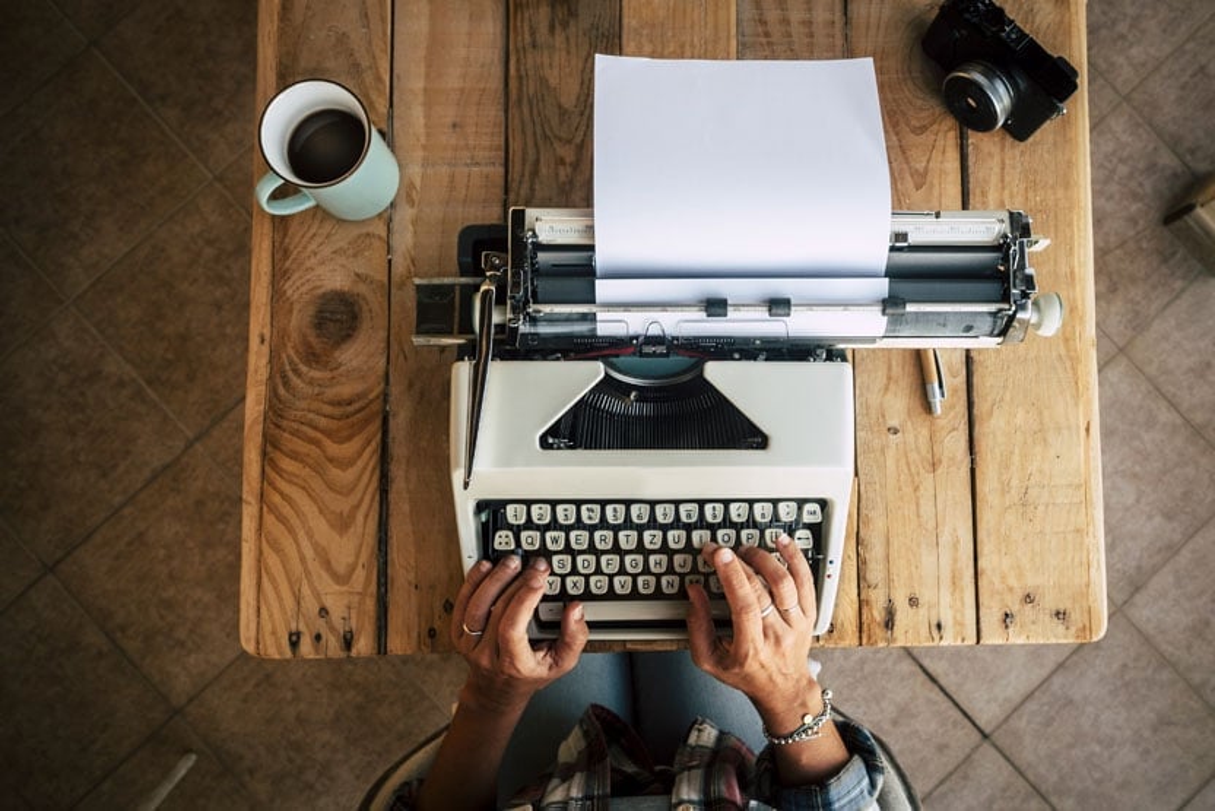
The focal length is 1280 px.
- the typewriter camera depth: 951 millimeters
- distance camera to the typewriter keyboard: 969 millimeters
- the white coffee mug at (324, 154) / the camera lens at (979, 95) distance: 501 millimeters
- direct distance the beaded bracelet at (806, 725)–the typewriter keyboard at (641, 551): 187 millimeters
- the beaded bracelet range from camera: 987 millimeters
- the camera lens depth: 982 millimeters
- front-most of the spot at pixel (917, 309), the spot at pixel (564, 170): the spot at pixel (917, 309)
